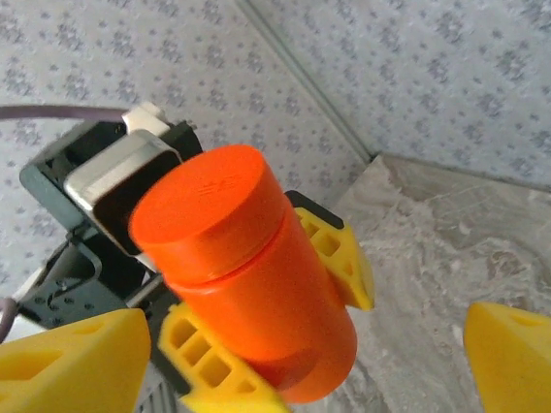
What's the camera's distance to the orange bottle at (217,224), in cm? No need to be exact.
11
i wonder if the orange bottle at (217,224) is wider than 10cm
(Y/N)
N
